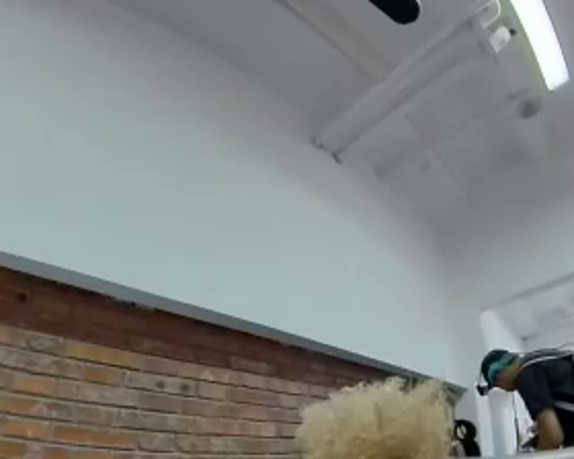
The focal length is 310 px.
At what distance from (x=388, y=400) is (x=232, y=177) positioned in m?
1.335

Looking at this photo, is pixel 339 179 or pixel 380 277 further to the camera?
pixel 339 179

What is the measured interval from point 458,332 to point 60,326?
3.121m

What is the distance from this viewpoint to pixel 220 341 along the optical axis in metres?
1.045

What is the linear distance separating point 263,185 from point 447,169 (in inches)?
89.73

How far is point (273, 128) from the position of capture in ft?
6.314

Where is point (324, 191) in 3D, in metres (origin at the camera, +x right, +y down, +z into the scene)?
(0.226, -0.228, 1.948)

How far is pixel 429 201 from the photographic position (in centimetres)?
335.2

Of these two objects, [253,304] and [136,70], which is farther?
[136,70]

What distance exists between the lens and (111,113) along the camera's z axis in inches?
43.04

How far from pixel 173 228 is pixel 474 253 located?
10.151ft

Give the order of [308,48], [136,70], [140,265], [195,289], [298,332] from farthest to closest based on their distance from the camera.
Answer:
[308,48] → [136,70] → [298,332] → [195,289] → [140,265]

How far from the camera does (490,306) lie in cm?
273.0

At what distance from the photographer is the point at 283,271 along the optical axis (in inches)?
50.93

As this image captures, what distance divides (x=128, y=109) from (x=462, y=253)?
126.59 inches

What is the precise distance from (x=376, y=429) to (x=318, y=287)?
1330 mm

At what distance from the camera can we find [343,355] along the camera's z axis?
1.388 meters

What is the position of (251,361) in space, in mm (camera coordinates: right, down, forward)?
(-125, 496, 1095)

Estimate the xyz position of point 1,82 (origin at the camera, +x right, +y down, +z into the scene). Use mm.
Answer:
(-935, -603, 823)

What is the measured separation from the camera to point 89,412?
61.1 centimetres

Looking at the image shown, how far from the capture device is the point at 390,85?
2.056 metres

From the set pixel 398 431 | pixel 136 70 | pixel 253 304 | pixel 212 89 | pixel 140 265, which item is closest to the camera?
pixel 398 431

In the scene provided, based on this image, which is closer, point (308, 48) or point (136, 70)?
point (136, 70)
